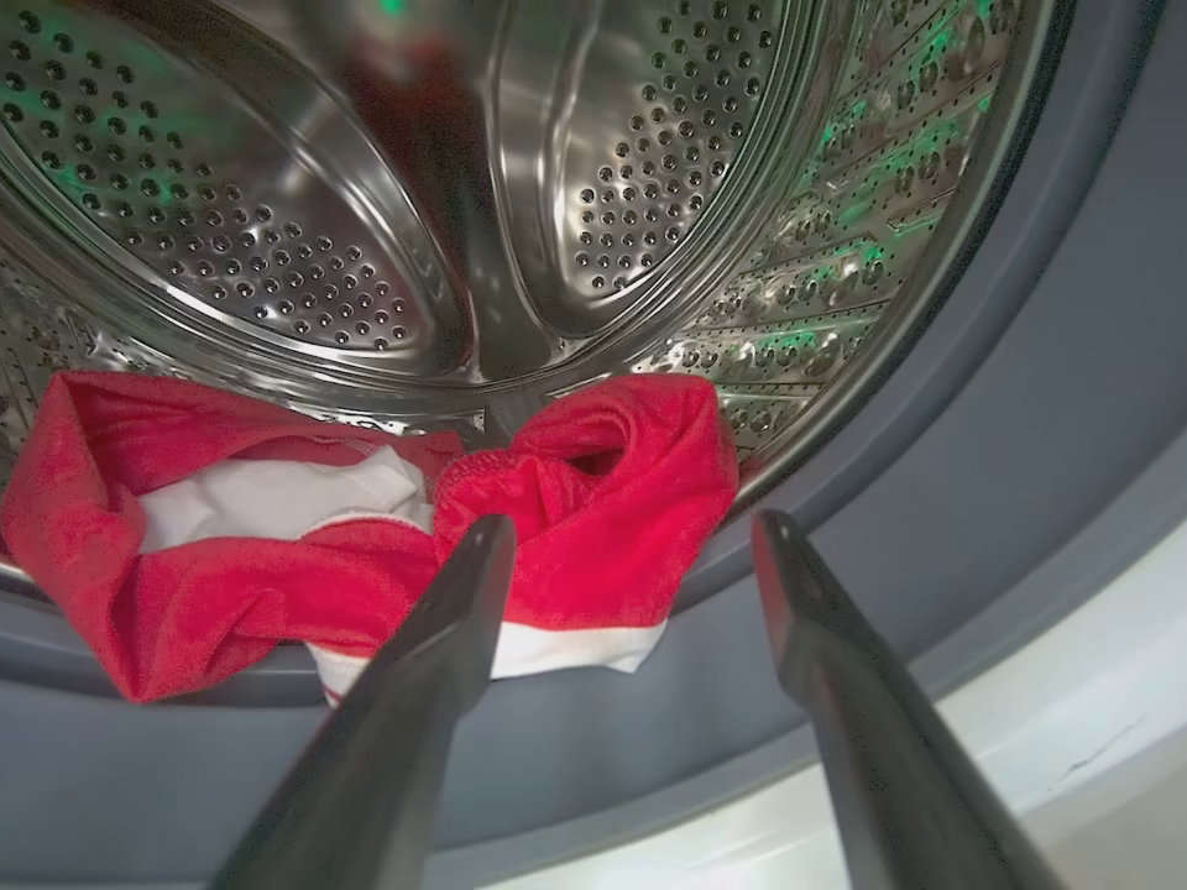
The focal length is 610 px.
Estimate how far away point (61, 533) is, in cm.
16.4
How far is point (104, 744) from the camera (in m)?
0.154
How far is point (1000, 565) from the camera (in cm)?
12.7
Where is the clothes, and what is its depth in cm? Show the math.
Location: (212, 593)
Edge pixels: (5, 538), (707, 540)
Size in the image = √((707 - 5)² + (540 - 538)²) = 702 px
Real size ≈ 20.6 cm
Depth = focal length · real size / size in the image = 610 · 20.6 / 702 = 17.9 cm
